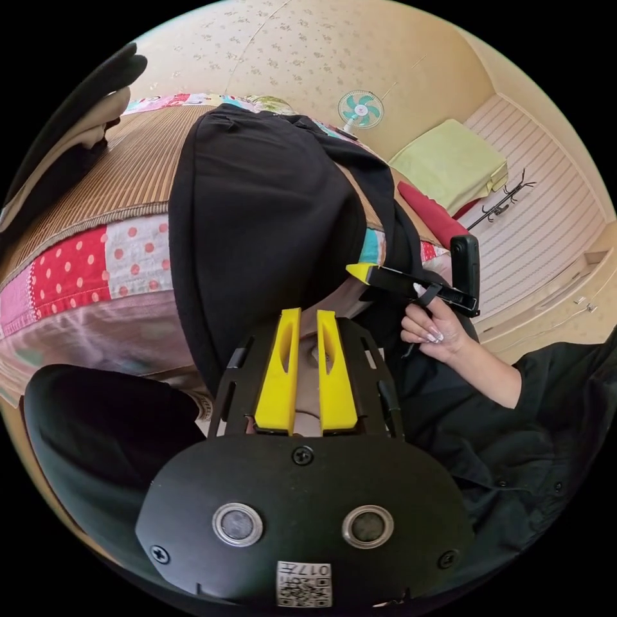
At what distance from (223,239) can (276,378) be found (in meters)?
0.14

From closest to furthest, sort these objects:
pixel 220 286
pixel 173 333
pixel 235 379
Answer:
pixel 235 379 < pixel 220 286 < pixel 173 333

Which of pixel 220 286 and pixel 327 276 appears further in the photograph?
pixel 327 276

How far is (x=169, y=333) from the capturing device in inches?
8.07

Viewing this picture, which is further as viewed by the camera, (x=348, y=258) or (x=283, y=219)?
(x=348, y=258)

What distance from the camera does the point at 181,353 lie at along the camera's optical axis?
278mm

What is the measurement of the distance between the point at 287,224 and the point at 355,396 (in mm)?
176

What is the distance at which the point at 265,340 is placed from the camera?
0.316 feet

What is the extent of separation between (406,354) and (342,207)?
31.4cm

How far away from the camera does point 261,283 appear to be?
16.2 cm

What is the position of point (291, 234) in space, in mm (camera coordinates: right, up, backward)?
(-22, 84, -181)

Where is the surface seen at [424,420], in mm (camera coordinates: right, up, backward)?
(197, -185, -250)

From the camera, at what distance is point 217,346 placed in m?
0.14

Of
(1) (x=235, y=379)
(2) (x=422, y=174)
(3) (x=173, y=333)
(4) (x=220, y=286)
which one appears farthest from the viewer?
(2) (x=422, y=174)

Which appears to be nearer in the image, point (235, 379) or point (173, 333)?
point (235, 379)

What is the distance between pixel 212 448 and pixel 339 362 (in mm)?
64

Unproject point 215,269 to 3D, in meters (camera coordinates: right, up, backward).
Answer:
(-0.083, 0.039, -0.141)

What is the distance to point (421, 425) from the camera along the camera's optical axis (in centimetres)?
24.7

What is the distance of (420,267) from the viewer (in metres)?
0.34

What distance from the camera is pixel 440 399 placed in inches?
10.24

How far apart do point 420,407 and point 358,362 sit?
303mm

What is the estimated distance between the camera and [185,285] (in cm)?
12.4

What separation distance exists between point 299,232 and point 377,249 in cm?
17.3
